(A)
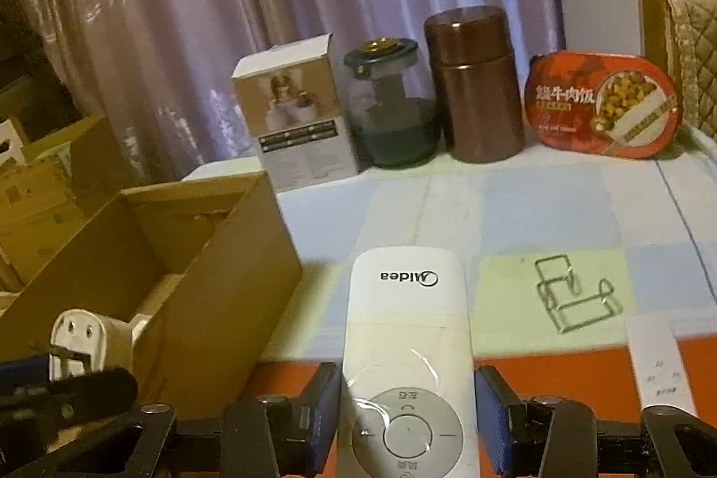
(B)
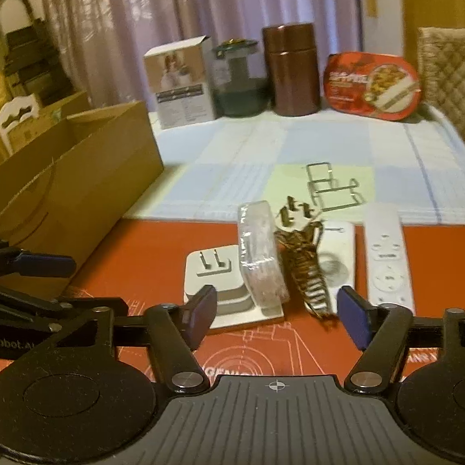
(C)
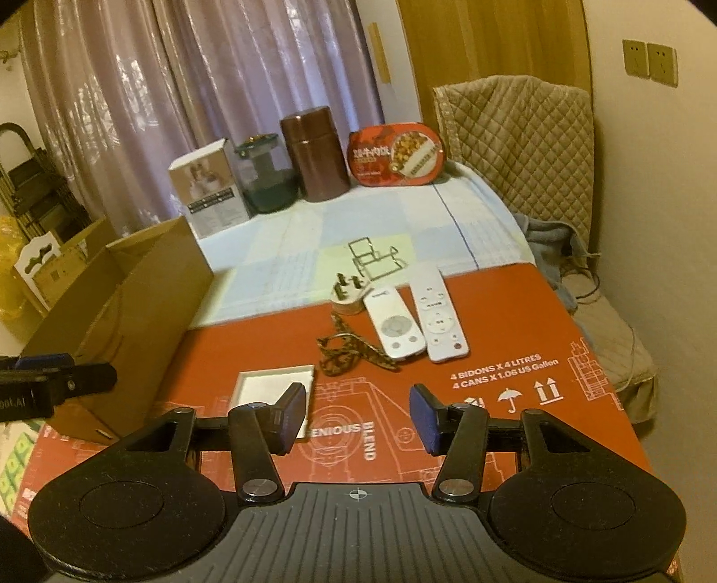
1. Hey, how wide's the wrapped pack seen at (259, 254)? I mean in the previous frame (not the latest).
Roughly 1.2 inches.
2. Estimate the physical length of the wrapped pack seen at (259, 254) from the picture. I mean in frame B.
I'd say 3.8 inches.
